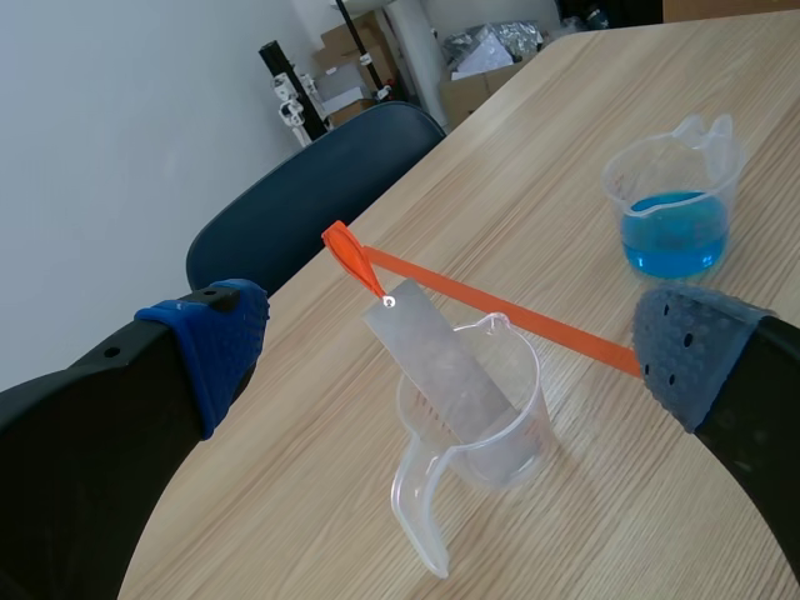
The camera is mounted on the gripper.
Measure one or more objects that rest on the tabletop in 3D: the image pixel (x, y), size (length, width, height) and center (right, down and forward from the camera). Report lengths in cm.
- clear plastic measuring cup: [509, 451]; [13.4, 8.2, 8.7]; [4.5, 9.2, 32.0] cm

